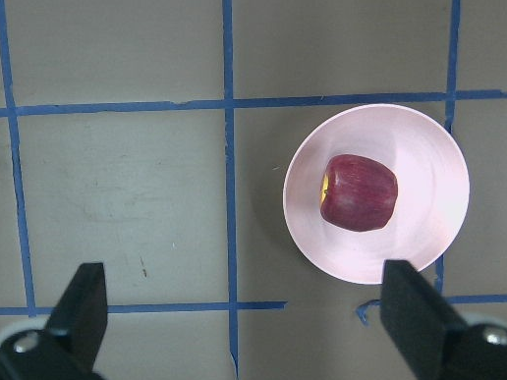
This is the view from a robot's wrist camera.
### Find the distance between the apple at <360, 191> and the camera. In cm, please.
43.8

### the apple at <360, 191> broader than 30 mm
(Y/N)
Y.

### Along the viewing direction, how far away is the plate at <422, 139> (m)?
0.493

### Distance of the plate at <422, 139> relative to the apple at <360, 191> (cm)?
11.4

